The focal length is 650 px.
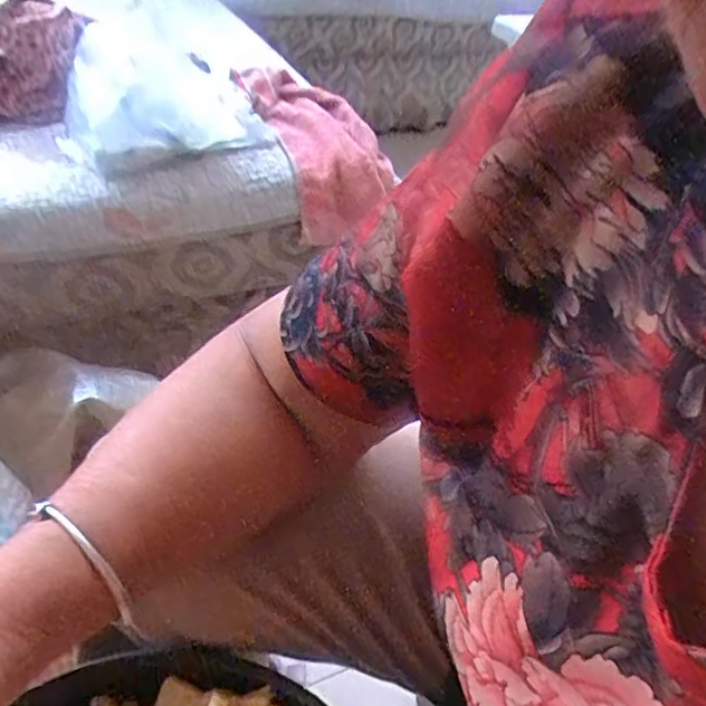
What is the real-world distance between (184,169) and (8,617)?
63.0 cm

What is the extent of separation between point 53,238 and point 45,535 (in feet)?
1.800

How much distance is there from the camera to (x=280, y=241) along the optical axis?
836 mm

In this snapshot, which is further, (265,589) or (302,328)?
(265,589)

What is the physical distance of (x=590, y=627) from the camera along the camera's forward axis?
0.741 ft

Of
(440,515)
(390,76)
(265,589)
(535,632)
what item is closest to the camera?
(535,632)

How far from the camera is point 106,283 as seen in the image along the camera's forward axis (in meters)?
0.777

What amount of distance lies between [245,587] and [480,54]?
6.203 ft

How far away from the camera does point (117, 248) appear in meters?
0.735

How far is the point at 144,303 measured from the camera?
842 mm

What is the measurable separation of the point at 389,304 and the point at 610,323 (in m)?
0.098

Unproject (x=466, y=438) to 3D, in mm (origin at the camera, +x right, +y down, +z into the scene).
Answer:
(50, 38, 285)

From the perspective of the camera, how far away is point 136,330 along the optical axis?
89.3 cm

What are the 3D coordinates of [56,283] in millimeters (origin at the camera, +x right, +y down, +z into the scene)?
(-346, -81, 757)

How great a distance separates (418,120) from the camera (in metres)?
1.898

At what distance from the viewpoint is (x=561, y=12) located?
0.209 meters

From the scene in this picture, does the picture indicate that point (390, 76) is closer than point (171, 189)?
No

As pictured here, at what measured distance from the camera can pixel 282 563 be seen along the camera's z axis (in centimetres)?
39.7

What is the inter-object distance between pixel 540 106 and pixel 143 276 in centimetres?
66.5

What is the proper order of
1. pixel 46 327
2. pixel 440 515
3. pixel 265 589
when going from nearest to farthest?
pixel 440 515 → pixel 265 589 → pixel 46 327

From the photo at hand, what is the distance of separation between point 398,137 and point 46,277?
136.1cm

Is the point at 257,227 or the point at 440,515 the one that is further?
the point at 257,227

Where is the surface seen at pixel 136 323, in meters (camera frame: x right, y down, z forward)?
(-0.293, -0.040, 0.881)
